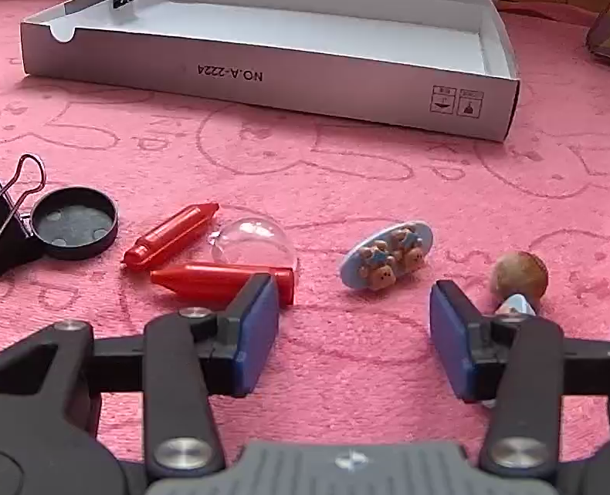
Prompt: Need depth of pixel [493, 145] from the camera.
[1] 832mm
[2] 169mm
[3] 288mm
[4] 489mm
Response: 3

Prompt: Report the depth value at pixel [260, 159].
[1] 392mm
[2] 263mm
[3] 177mm
[4] 119mm
Response: 2

Prompt: Compute the depth of pixel [273, 116] in camera coordinates.
[1] 645mm
[2] 301mm
Response: 2

Prompt: Could you work out the distance between pixel [493, 145] and pixel [260, 159]?
[1] 202mm
[2] 122mm
Response: 2

Prompt: What is the true 3D distance from pixel [467, 186] to pixel [273, 116]?
[1] 13mm
[2] 111mm
[3] 55mm
[4] 27mm
Response: 2

